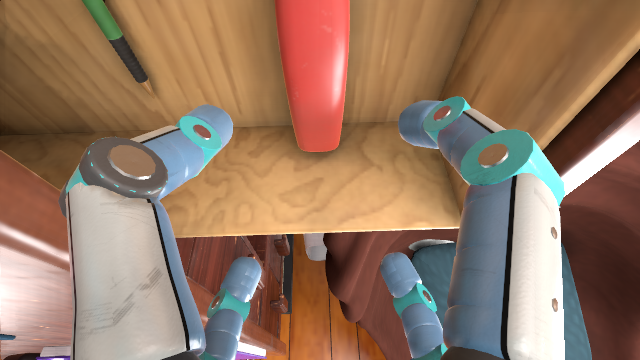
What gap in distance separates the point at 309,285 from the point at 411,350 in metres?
1.521

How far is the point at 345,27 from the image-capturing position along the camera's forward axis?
0.450 feet

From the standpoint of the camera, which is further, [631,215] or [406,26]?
[631,215]

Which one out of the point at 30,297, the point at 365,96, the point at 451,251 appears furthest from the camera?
the point at 451,251

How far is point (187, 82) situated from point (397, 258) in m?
0.201

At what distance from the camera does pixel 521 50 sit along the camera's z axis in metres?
0.145

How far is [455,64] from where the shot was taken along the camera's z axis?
0.705ft

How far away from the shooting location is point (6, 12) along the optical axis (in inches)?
7.12

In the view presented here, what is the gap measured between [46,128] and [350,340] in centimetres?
145.7

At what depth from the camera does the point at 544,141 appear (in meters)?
0.135

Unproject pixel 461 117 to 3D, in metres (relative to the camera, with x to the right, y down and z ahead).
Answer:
(0.038, -0.017, 0.078)

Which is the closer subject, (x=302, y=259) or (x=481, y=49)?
(x=481, y=49)

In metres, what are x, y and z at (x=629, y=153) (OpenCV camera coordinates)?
(0.547, -0.047, 0.516)

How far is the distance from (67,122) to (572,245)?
1.086m

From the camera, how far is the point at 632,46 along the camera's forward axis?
0.314ft

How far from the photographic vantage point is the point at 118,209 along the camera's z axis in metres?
0.051

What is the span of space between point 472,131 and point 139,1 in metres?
0.206

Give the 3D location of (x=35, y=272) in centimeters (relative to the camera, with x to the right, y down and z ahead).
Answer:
(-12.3, 4.0, 12.6)

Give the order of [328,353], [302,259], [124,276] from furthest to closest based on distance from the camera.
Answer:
1. [302,259]
2. [328,353]
3. [124,276]

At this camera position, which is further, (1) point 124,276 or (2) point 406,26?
(2) point 406,26

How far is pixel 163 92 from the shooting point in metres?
0.235

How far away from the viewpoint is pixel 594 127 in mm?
115

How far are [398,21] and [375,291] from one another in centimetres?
71.5
